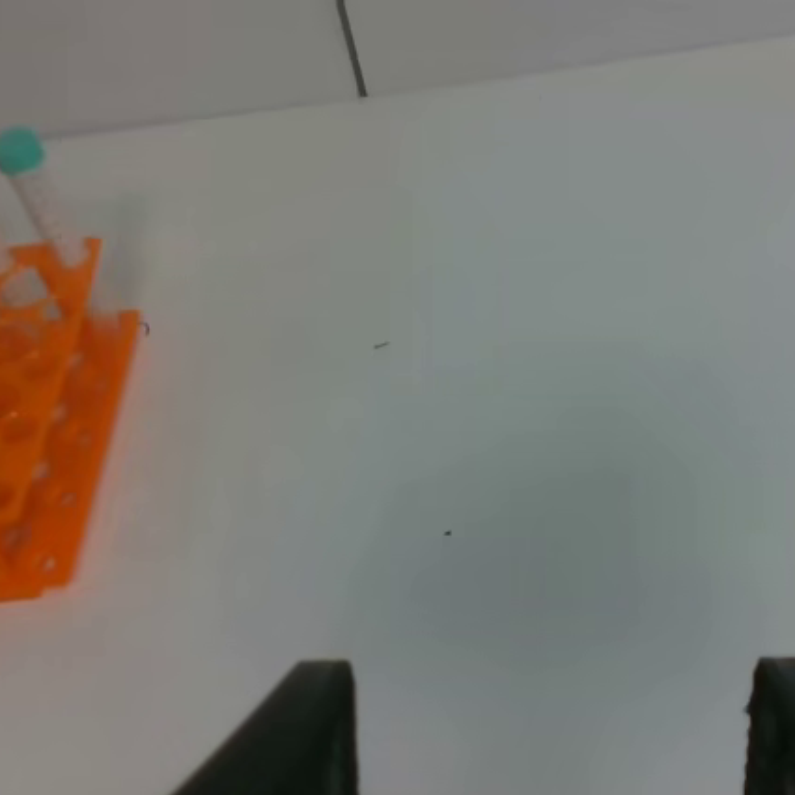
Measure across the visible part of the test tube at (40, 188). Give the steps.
Real span ~ 6.7 cm
Edge pixels: (4, 131), (85, 258)
Apparent span = sqrt((85 - 4)**2 + (258 - 131)**2) = 151 px
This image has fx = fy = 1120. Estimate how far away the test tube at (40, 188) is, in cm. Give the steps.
Depth = focal length * real span / apparent span = 1120 * 6.7 / 151 = 49.7 cm
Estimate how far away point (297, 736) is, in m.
0.10
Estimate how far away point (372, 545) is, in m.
0.46
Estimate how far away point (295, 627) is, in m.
0.44
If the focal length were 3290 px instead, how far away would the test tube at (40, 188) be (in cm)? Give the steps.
Depth = focal length * real span / apparent span = 3290 * 6.7 / 151 = 146.0 cm
